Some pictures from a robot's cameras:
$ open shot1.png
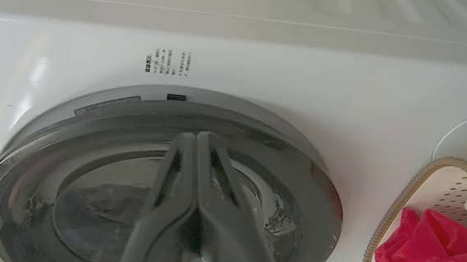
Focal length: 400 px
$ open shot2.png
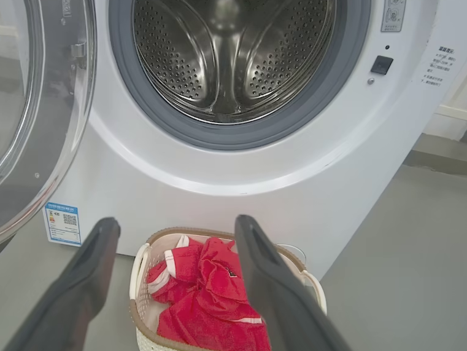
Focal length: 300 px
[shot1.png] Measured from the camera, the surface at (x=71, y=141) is 15.9 inches away.
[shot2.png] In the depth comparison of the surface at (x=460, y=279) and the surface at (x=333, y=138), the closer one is the surface at (x=333, y=138).
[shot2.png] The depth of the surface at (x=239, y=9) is 28.2 inches.
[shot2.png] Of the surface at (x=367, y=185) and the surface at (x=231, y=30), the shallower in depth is the surface at (x=367, y=185).
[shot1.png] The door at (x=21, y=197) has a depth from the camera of 17.4 inches.
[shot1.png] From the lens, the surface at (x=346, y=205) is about 22.2 inches away.
